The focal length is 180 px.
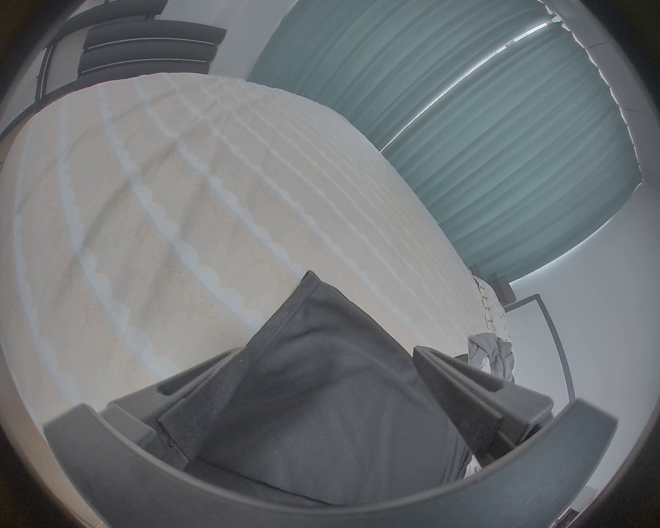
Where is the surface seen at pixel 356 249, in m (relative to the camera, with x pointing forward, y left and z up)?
(0.301, -0.048, 0.025)

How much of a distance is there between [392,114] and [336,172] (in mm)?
1153

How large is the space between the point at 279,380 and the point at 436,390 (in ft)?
0.40

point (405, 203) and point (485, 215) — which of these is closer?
point (405, 203)

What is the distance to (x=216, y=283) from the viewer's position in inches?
5.66

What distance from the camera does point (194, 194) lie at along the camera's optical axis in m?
0.16

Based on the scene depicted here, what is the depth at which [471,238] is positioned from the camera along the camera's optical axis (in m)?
1.23

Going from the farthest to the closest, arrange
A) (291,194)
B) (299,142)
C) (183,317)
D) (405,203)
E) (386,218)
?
(405,203)
(386,218)
(299,142)
(291,194)
(183,317)

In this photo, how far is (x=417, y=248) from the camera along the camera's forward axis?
1.676ft

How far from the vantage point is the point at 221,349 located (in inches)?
4.82

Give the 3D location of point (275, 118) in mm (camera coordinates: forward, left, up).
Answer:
(363, 133, 369)

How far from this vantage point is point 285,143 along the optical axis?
0.33 m

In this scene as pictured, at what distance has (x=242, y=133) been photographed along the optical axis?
0.26 meters

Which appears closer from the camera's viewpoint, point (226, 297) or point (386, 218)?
point (226, 297)

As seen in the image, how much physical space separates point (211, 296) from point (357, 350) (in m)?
0.16

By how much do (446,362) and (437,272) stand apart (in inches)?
22.47

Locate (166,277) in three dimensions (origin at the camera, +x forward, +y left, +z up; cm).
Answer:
(11.7, 13.4, -1.1)

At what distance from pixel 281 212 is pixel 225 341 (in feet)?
0.56

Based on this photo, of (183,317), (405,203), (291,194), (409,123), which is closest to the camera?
(183,317)

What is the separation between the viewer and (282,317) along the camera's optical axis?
166mm

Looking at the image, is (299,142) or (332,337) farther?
(299,142)

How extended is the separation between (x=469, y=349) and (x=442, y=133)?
1336 mm

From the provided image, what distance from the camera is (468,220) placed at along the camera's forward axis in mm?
1173
